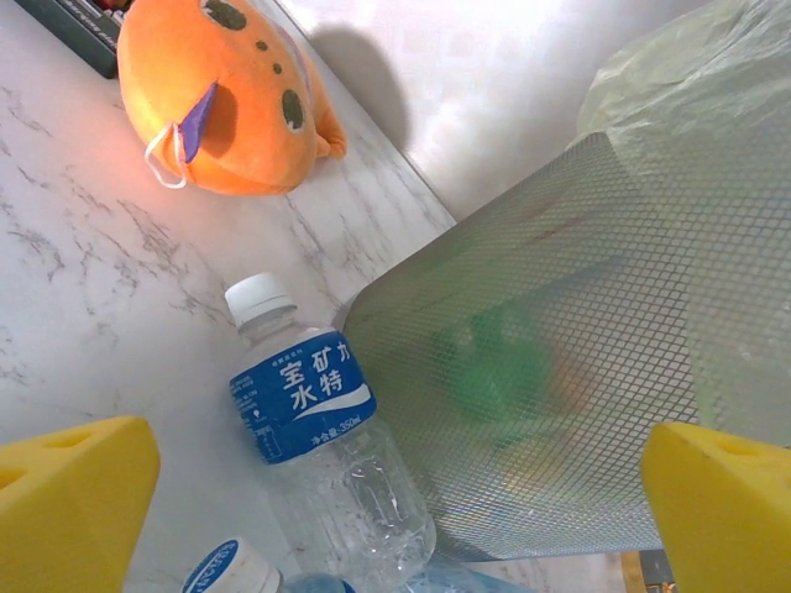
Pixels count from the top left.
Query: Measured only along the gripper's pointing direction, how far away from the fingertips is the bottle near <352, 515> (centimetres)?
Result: ~7.3 centimetres
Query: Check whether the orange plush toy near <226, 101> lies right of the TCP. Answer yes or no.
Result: no
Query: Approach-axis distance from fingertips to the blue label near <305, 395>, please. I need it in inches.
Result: ~3.9 inches
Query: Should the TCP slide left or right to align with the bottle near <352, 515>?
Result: left
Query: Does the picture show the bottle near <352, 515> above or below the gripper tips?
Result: below
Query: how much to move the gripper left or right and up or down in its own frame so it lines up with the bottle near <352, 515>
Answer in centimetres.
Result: left: 2.1 centimetres; down: 12.3 centimetres
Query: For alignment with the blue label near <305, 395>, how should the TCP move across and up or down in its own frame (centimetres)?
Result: left: 4.3 centimetres; down: 7.6 centimetres
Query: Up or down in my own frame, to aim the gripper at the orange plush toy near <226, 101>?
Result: up
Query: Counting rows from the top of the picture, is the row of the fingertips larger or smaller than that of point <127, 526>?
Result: smaller
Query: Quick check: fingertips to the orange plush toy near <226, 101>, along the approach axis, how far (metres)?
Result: ~0.178 metres
